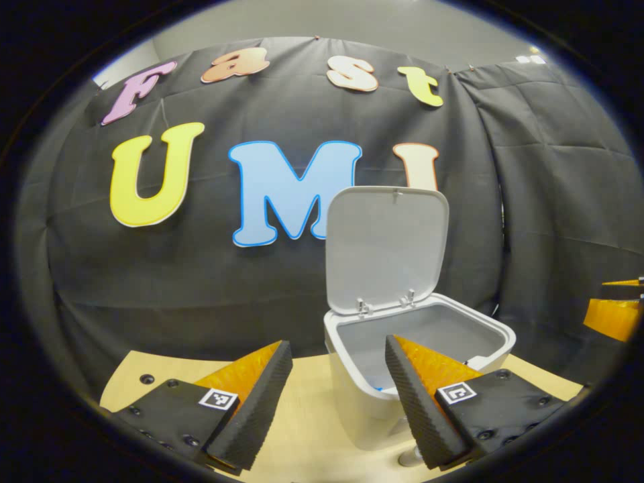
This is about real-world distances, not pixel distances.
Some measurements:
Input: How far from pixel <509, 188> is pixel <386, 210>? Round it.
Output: 29 in
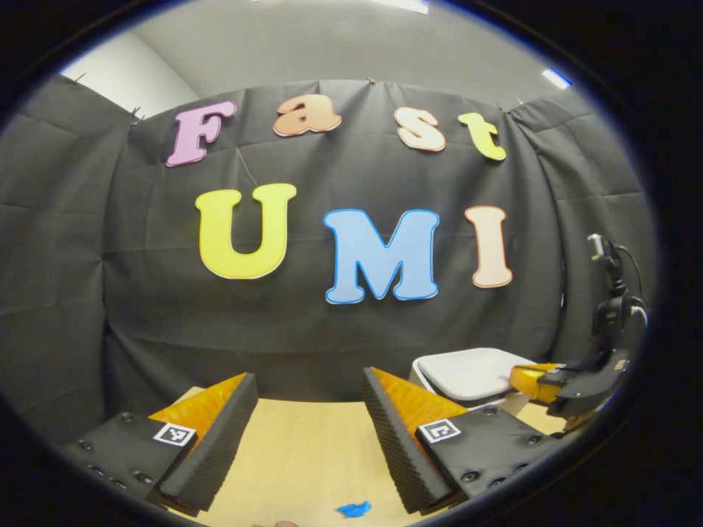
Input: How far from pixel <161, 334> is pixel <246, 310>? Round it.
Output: 15 in
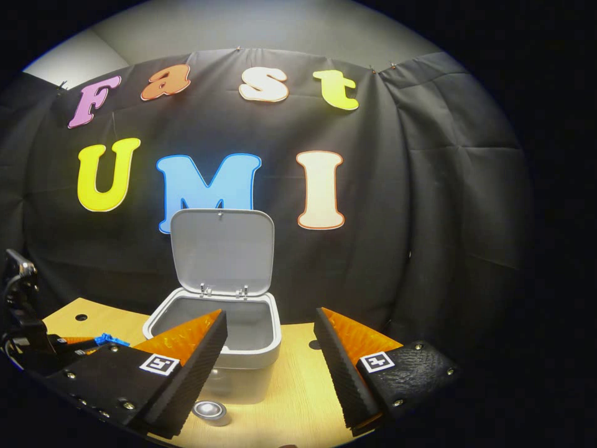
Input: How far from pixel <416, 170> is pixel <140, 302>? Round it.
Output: 50 in
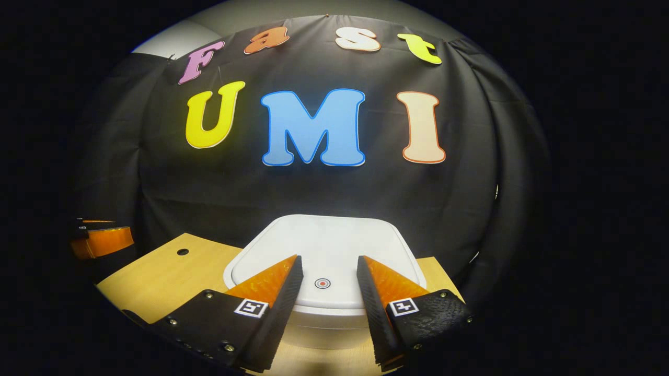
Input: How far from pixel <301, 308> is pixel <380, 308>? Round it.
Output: 3 in
